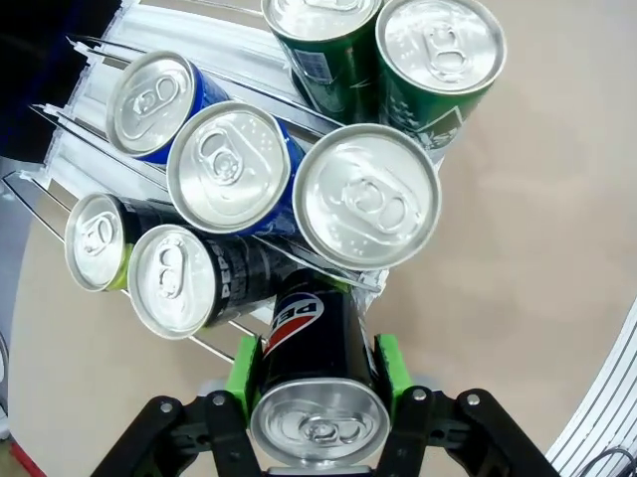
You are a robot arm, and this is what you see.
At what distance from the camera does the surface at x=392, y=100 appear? Close to 5.8 in.
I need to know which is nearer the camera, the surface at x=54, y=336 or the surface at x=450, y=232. The surface at x=450, y=232 is in front.
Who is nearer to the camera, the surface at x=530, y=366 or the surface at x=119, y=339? It looks like the surface at x=530, y=366 is nearer.
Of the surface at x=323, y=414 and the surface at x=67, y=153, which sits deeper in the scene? The surface at x=67, y=153 lies farther out.
